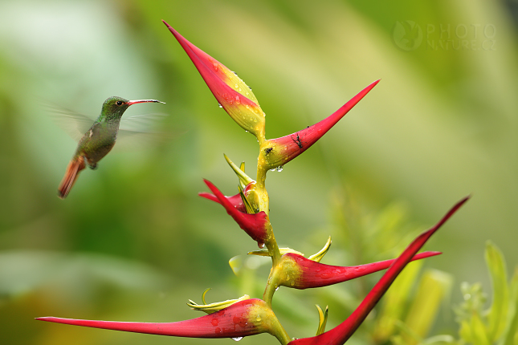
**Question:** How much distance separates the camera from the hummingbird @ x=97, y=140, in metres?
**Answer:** 0.423 metres

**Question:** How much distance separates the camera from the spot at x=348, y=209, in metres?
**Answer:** 0.465 metres

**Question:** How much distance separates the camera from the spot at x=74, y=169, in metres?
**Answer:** 0.435 metres

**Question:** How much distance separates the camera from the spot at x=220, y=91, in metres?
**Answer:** 0.258 metres

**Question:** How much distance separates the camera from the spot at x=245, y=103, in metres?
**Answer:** 0.265 metres

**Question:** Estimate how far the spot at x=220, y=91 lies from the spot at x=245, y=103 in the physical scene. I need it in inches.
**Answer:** 0.5 inches

